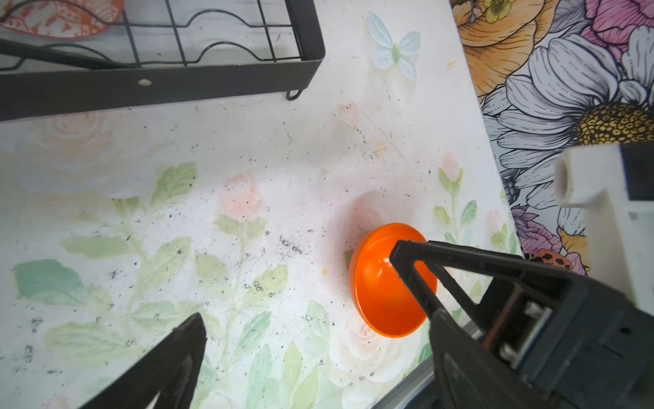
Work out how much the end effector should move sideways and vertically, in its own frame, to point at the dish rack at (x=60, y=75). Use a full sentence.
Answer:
To line the gripper up with the dish rack at (x=60, y=75) in its own frame, it should move 16.1 centimetres left and 8.7 centimetres up.
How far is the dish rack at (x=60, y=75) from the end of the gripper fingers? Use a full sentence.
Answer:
Distance from the claw tips to the dish rack at (x=60, y=75) is estimated at 21.0 centimetres.
